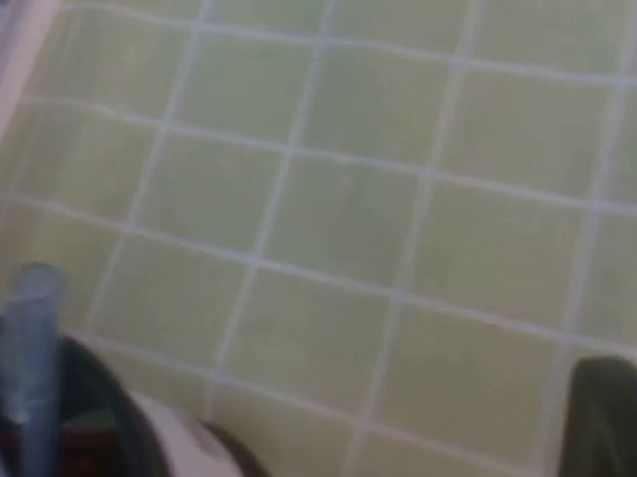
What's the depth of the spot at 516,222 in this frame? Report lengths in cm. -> 31.1 centimetres
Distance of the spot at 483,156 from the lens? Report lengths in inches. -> 12.7 inches
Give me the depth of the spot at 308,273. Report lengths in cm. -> 32.4 centimetres
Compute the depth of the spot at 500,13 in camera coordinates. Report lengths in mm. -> 338 millimetres
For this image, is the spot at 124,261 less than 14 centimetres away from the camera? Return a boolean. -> false
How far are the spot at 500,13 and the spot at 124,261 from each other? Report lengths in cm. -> 14.5 centimetres
